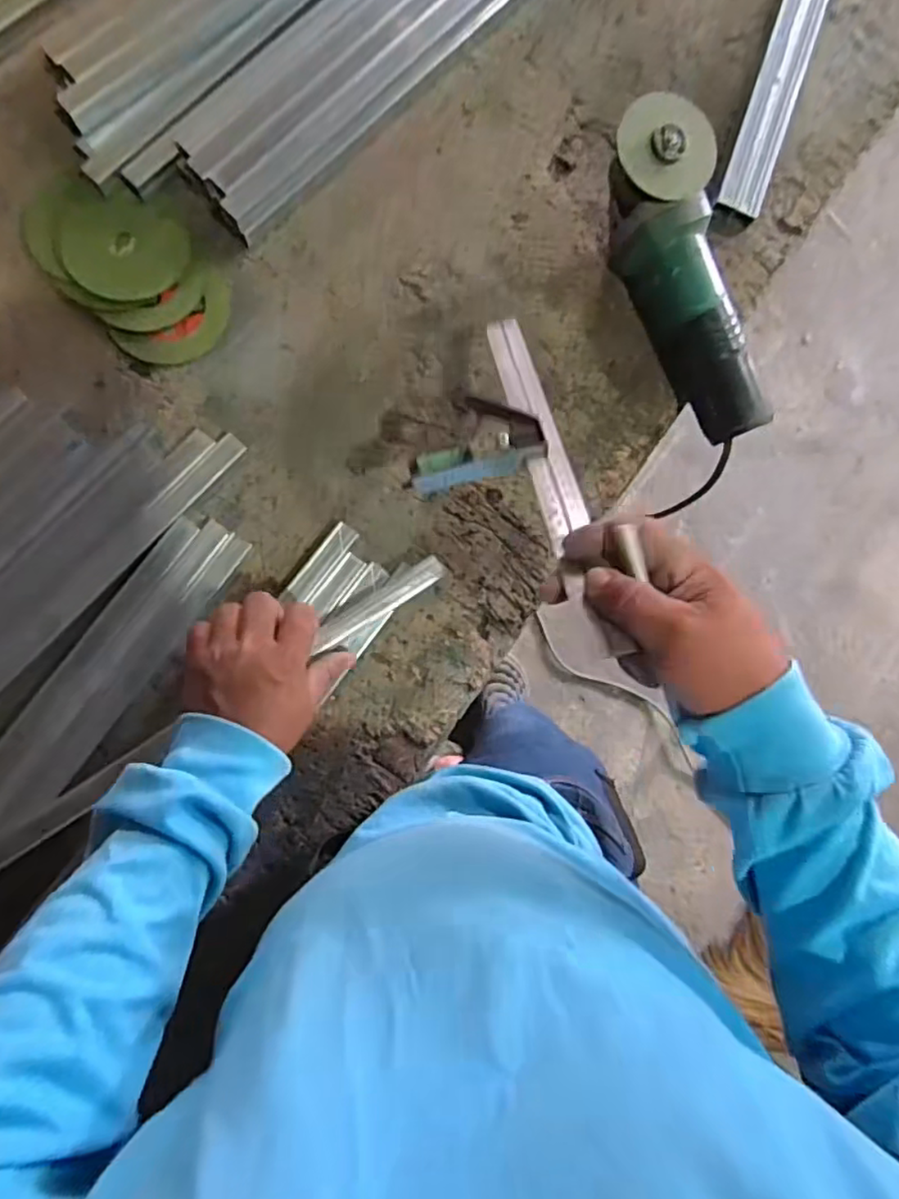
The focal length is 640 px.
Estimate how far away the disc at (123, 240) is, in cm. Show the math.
Opposite edges: (57, 247), (191, 247)
Real size ≈ 11.4 cm
Apparent size = 191 − 57 = 134 px
Depth = focal length × real size ÷ apparent size = 640 × 11.4 ÷ 134 = 54.4 cm
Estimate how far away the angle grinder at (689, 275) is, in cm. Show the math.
Opposite edges: (643, 95), (713, 445)
Real size ≈ 31.2 cm
Apparent size = √((713 − 643)² + (445 − 95)²) = 357 px
Depth = focal length × real size ÷ apparent size = 640 × 31.2 ÷ 357 = 55.9 cm
